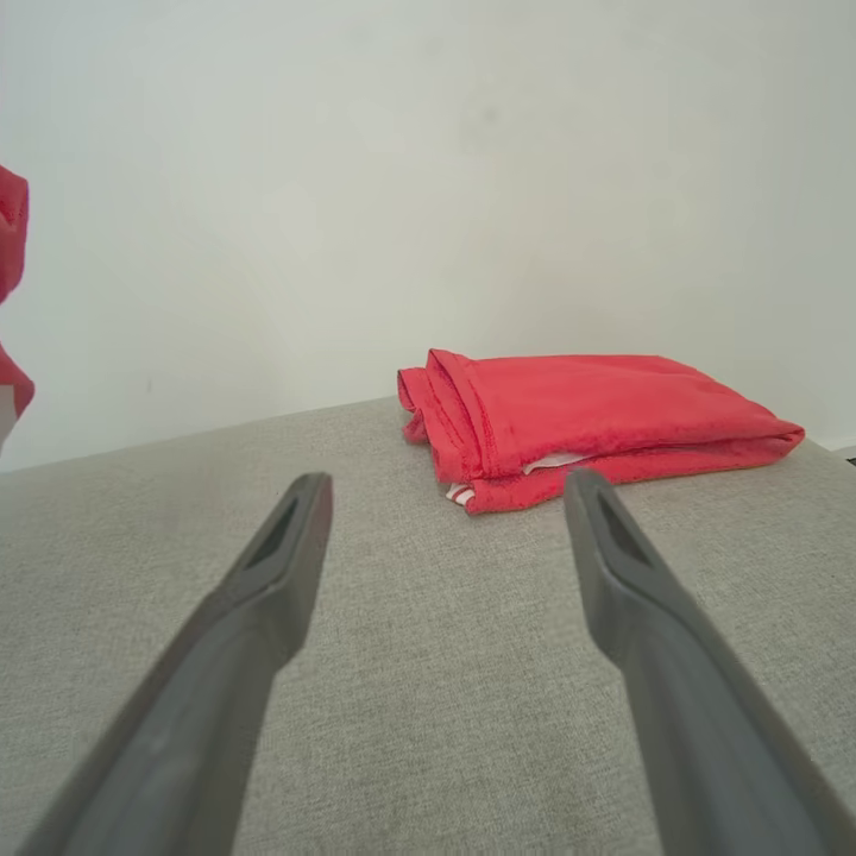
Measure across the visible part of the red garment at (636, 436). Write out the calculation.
Real span ~ 23.9 cm
Endpoints: (404, 430), (801, 441)
Span in the image = sqrt((801 - 404)**2 + (441 - 430)**2) = 397 px
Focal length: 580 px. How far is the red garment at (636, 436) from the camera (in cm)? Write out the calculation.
Depth = focal length * real span / span in the image = 580 * 23.9 / 397 = 34.9 cm
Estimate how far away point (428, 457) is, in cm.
36.6
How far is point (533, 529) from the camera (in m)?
0.293
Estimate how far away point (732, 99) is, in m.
0.591
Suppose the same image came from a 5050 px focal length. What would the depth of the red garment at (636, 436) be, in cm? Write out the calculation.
Depth = focal length * real span / span in the image = 5050 * 23.9 / 397 = 304.0 cm
